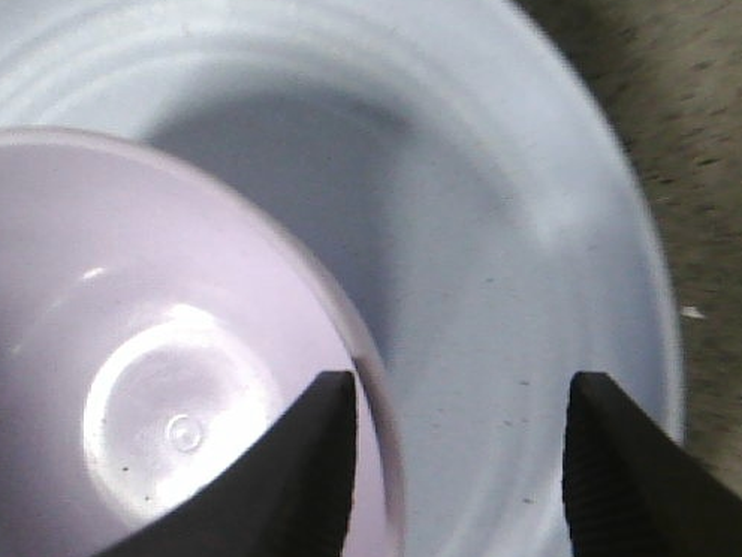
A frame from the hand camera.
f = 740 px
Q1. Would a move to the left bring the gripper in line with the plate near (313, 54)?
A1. yes

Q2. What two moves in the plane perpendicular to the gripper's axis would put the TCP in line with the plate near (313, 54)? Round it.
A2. You'd move 0.04 m to the left and 0.05 m up.

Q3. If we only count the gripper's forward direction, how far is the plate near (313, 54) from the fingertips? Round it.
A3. The plate near (313, 54): 0.08 m.

